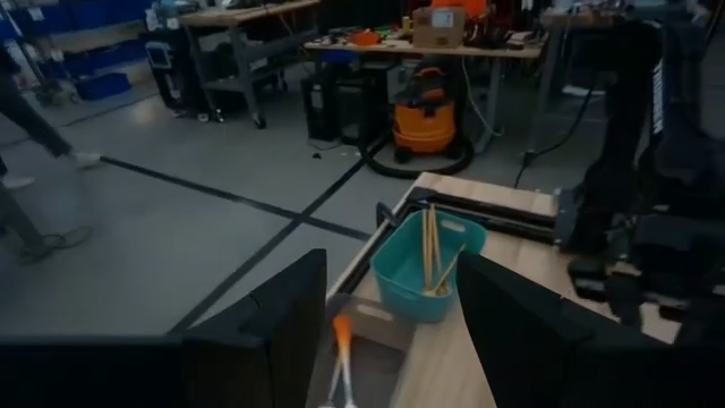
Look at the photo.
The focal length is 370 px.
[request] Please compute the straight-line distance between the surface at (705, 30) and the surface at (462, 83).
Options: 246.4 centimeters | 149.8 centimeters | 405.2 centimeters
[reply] 246.4 centimeters
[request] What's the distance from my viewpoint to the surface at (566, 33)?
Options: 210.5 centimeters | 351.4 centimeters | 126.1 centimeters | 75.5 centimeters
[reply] 210.5 centimeters
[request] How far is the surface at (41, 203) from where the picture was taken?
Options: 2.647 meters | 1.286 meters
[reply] 2.647 meters
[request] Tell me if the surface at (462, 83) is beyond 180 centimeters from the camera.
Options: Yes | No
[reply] Yes
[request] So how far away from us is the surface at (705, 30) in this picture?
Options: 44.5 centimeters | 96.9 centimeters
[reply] 44.5 centimeters
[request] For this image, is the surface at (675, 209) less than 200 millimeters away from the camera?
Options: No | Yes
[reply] No
